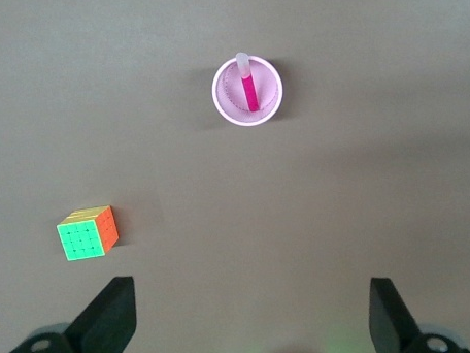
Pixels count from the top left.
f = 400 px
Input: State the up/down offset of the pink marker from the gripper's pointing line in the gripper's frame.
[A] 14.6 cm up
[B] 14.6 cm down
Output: [A]
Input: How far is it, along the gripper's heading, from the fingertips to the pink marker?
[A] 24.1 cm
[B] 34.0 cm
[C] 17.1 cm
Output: [B]
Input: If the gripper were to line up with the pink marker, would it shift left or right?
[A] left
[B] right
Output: [A]
